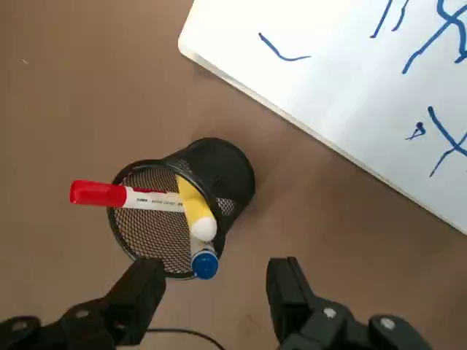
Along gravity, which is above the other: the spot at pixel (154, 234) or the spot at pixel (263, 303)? the spot at pixel (154, 234)
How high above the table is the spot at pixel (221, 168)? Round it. 4 cm
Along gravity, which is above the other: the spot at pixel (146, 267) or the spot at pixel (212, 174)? the spot at pixel (146, 267)
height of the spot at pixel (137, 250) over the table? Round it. 9 cm
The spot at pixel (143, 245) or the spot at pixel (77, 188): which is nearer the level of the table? the spot at pixel (143, 245)
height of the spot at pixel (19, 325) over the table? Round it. 20 cm
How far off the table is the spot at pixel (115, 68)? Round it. 0 cm
